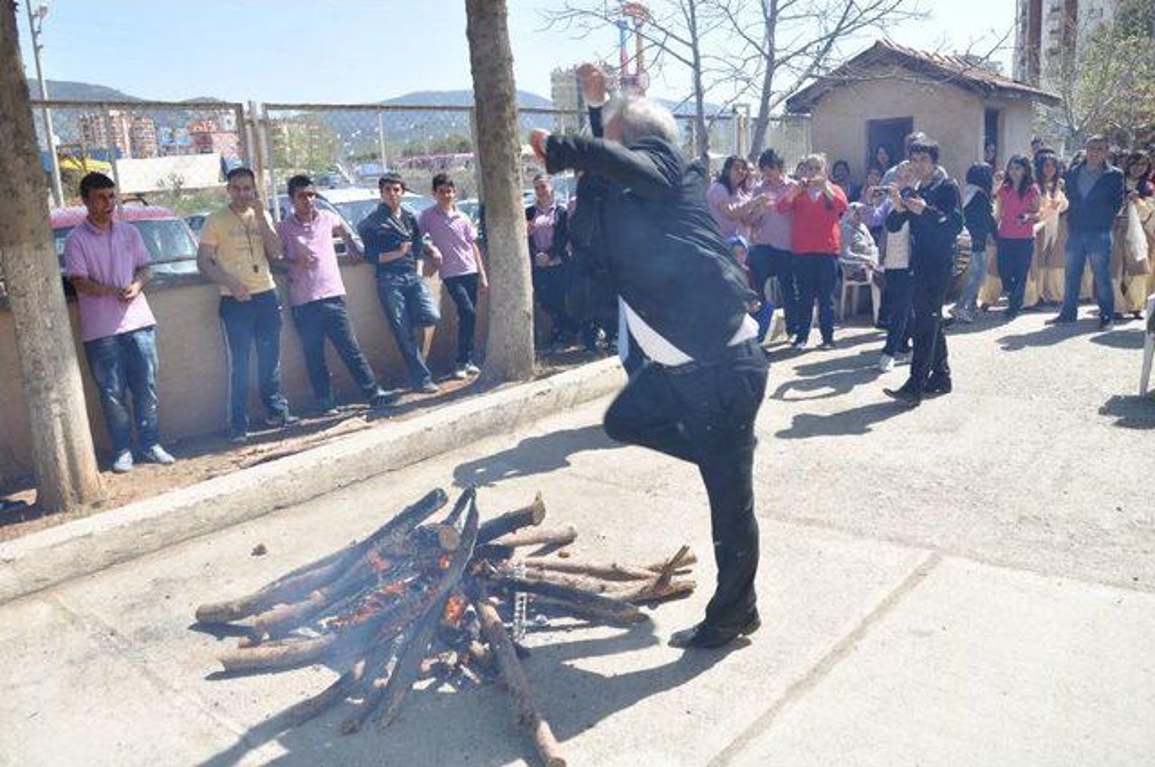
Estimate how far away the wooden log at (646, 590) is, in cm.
410.5
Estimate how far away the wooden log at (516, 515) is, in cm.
453.9
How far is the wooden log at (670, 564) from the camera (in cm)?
432.6
